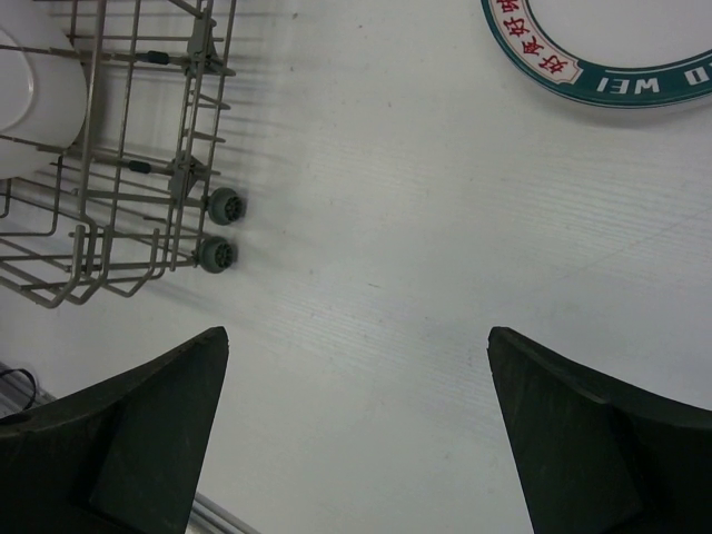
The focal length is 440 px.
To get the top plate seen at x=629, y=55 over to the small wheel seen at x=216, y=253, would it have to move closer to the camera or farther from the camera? Farther
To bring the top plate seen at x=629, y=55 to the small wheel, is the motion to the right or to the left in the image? Left
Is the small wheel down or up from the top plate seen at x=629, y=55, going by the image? Down
